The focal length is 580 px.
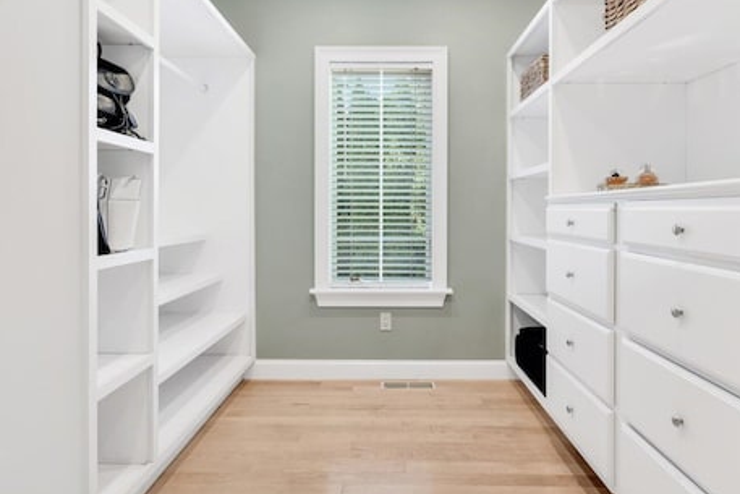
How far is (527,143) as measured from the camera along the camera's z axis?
3412 millimetres

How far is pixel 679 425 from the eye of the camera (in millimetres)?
1440

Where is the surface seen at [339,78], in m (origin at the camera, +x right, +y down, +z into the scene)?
(-0.19, -1.06, 3.58)

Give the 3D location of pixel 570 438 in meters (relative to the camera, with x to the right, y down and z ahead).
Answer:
(0.81, 0.76, 2.32)

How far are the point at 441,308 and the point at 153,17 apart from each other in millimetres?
2275

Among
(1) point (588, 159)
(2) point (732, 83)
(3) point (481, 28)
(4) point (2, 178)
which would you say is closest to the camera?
(4) point (2, 178)

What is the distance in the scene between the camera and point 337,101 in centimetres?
359

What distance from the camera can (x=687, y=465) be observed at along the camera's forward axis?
4.63ft

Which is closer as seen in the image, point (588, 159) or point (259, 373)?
point (588, 159)

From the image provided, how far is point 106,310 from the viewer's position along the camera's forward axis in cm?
217

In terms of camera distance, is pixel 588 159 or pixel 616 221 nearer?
pixel 616 221

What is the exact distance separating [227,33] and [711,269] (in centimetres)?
262

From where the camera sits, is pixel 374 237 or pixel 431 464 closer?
pixel 431 464

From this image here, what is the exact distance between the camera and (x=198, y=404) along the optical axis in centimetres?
280

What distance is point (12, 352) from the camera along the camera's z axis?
5.50 feet

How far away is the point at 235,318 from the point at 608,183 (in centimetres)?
218

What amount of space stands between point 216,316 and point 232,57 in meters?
1.57

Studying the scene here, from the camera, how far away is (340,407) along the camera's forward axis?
3.10 meters

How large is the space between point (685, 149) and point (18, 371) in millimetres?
2575

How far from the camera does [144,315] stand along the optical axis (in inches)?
85.2

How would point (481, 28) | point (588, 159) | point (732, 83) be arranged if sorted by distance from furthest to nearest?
1. point (481, 28)
2. point (588, 159)
3. point (732, 83)

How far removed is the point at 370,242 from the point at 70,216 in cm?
213

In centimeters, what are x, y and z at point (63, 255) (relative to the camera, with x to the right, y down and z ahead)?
(-87, 2, 168)
